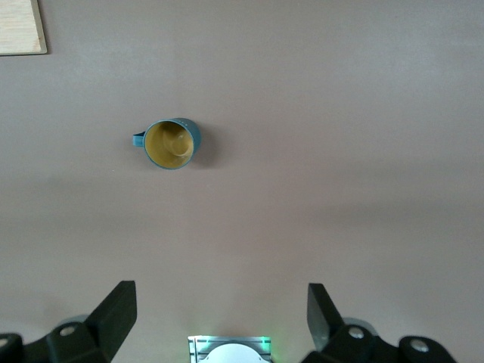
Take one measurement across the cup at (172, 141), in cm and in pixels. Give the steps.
True size ≈ 10.2 cm
Opposite edges: (148, 156), (197, 127)
Size in pixels = √((197 − 148)² + (156 − 127)²) = 57 px
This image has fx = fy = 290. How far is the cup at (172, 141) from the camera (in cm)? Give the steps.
Depth = focal length × true size ÷ size in pixels = 290 × 10.2 ÷ 57 = 51.9 cm
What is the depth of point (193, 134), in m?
0.501
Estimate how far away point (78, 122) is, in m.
0.557
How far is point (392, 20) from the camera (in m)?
0.494
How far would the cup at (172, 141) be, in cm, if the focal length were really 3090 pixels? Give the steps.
Depth = focal length × true size ÷ size in pixels = 3090 × 10.2 ÷ 57 = 552.9 cm
